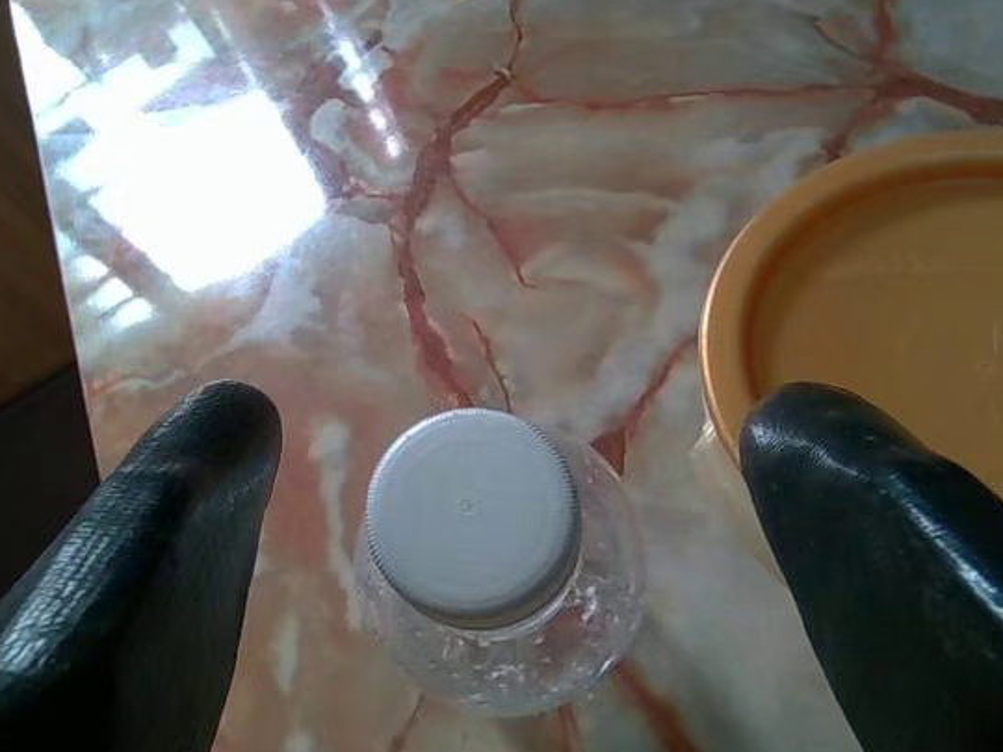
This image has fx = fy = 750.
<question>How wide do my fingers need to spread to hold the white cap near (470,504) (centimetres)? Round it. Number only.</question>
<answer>3</answer>
